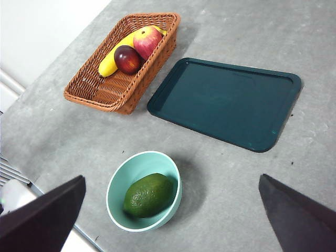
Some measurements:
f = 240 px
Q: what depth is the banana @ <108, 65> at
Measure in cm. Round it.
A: Around 58cm.
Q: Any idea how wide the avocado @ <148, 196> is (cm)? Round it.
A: Around 6cm.
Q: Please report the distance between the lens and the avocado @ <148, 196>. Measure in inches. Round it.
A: Around 13in.
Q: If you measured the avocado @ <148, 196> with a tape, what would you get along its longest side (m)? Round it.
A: Around 0.08m.
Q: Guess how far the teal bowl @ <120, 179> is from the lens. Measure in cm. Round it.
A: Around 38cm.
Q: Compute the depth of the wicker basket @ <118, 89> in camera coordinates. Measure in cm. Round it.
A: Around 57cm.
